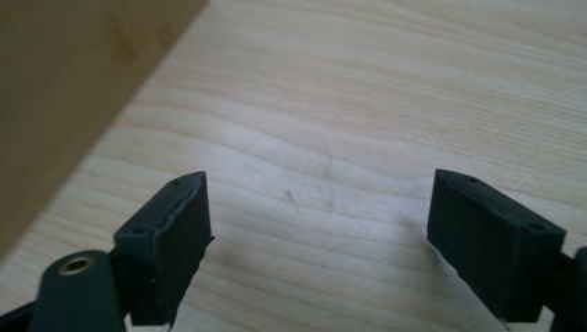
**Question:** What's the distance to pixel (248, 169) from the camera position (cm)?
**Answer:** 12.4

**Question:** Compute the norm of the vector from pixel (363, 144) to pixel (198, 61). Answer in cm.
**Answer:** 9.7

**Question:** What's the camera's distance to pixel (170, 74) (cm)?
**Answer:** 15.5

